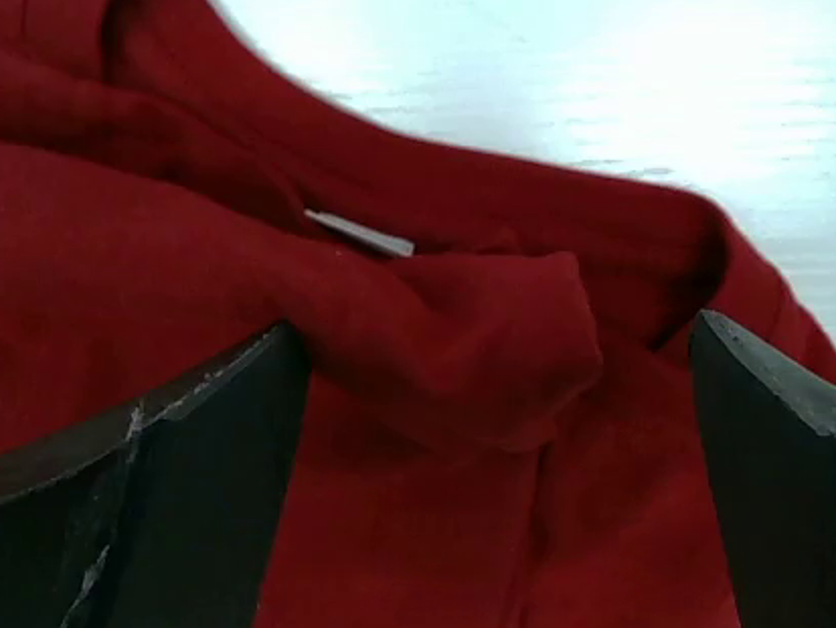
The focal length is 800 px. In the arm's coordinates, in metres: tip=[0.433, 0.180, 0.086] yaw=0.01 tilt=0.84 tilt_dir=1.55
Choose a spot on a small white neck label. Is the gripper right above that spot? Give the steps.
Small white neck label: pixel (361, 231)
Where the gripper would land: (499, 314)
Error right in the image ≈ -0.033 m
Error up in the image ≈ 0.018 m
Image right, in the arm's axes = (cos(yaw), sin(yaw)) = (cos(0.01), sin(0.01)) = (1.000, 0.010)
Image up, in the arm's axes = (-sin(yaw), cos(yaw)) = (-0.010, 1.000)
Move = error right × image right + error up × image up = -0.033 × (1.000, 0.010) + 0.018 × (-0.010, 1.000) = (-0.033, 0.018) m
Goal = tip + move = (0.433, 0.180) + (-0.033, 0.018) = (0.400, 0.198) m
Distance to move = √((-0.033)² + 0.018²) = 0.038 m
Lined up (within 0.02 m)? 0.038 ≥ 0.02, so no
